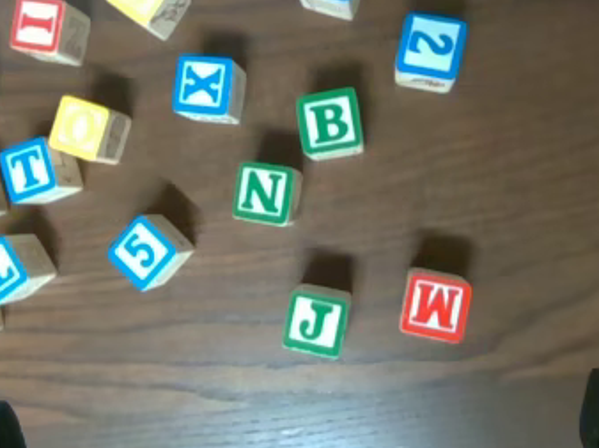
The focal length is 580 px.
If the two objects switched spots, which would shift right in the camera's view, the green picture cube at [326, 110] or the blue-faced cube at [433, 41]?
the green picture cube
If you spun the picture half a turn, which of the blue-faced cube at [433, 41] or the green picture cube at [326, 110] would sit higher in the frame?
the green picture cube
From the middle of the image, which direction, right or left, should a sideways sweep go so that it meets the blue-faced cube at [433, 41] on its way to the border?
right
